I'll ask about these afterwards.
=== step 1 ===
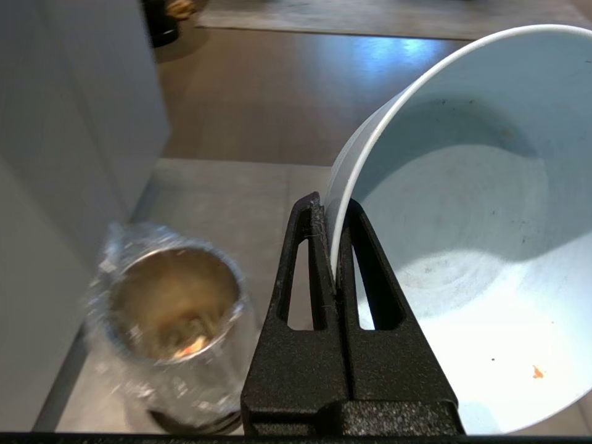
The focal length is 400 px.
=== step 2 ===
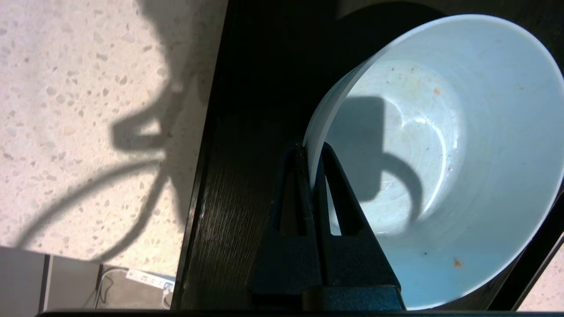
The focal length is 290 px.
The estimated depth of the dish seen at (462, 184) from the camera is 0.16 m.
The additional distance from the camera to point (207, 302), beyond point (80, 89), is 0.05 m.
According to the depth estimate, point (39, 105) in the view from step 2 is 0.14 m from the camera.
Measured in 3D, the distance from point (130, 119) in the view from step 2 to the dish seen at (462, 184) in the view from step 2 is 0.18 m.
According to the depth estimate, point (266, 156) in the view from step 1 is 1.26 m from the camera.
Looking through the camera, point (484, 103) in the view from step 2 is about 0.14 m away.
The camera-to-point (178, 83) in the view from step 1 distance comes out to 1.52 m.
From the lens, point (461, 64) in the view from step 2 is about 0.13 m away.
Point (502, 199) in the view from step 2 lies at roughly 0.14 m from the camera.
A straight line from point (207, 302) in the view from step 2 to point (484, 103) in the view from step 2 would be 0.20 m long.
